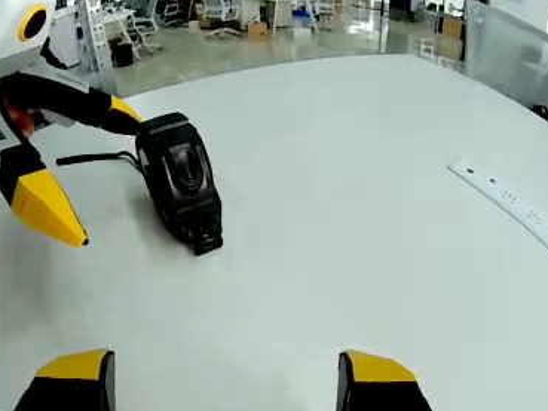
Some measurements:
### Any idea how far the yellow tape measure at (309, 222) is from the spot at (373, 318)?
Yellow tape measure not visible.

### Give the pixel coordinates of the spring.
No spring visible.

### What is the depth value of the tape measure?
About 22.0 centimeters.

